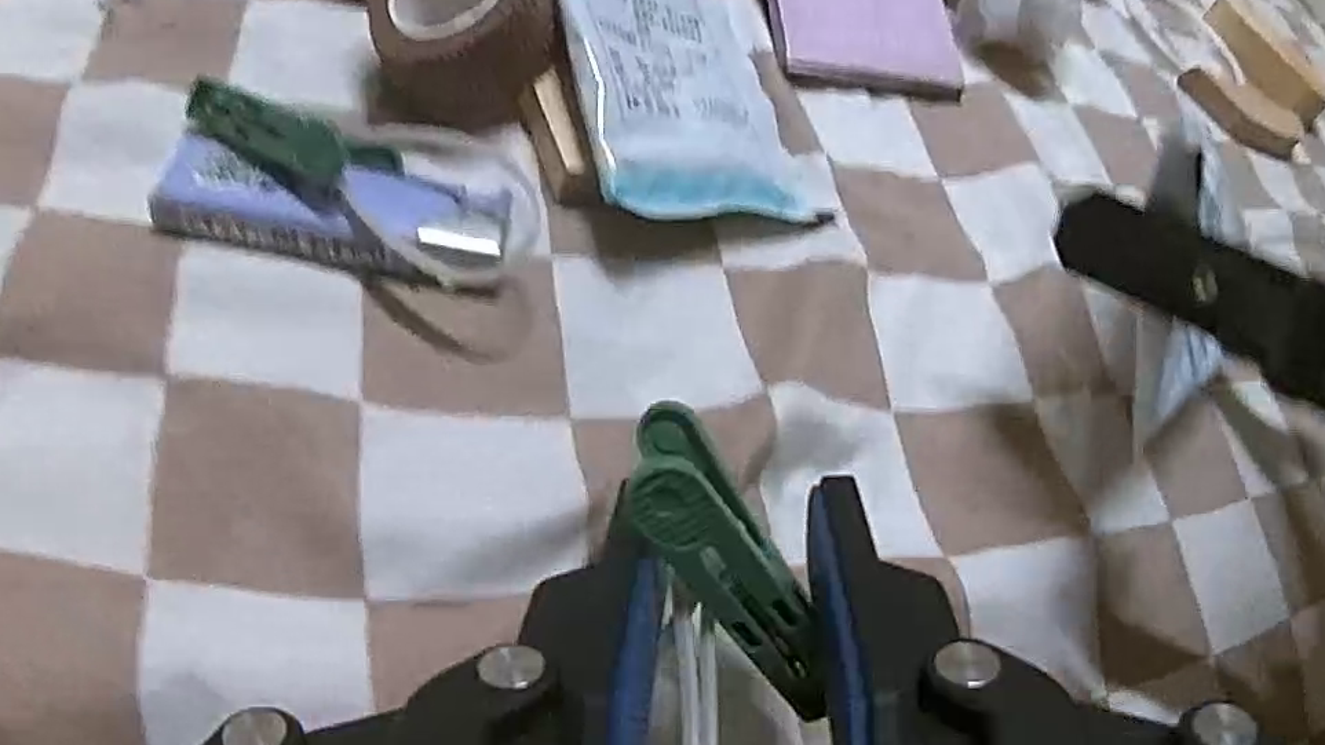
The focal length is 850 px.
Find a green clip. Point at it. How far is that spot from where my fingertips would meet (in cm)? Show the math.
Where the fingertips would meet: pixel (727, 511), depth ≈ 13.1 cm
Green clip: pixel (681, 499), depth ≈ 9.9 cm
Forward = object depth − fingertip depth = 9.9 − 13.1 = -3.2 cm
Right of the fingertips ≈ -0.5 cm
Down from the fingertips ≈ -1.0 cm
Straight-line distance = √(forward² + right² + down²) = √((-3.2)² + (-0.5)² + (-1.0)²) = 3.4 cm
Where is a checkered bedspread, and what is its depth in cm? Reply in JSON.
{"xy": [53, 486], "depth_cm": 11.0}
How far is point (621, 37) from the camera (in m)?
0.197
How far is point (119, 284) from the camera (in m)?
0.136
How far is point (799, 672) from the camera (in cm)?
10.6
